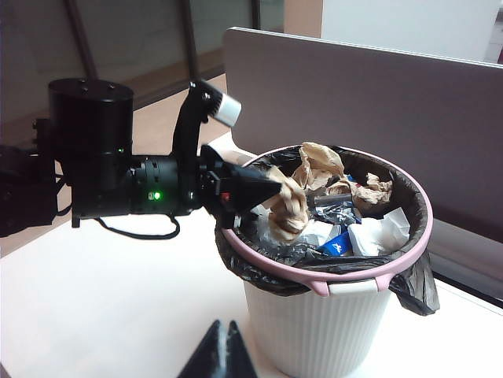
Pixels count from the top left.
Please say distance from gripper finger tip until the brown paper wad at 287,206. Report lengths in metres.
0.322 metres
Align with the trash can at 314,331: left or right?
right
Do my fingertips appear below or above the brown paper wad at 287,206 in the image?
below
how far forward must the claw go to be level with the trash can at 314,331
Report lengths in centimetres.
20.5 centimetres
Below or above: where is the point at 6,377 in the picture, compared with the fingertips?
below
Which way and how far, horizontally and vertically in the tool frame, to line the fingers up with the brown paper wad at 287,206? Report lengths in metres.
0.039 metres right and 0.154 metres down
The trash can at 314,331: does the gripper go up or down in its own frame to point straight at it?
down
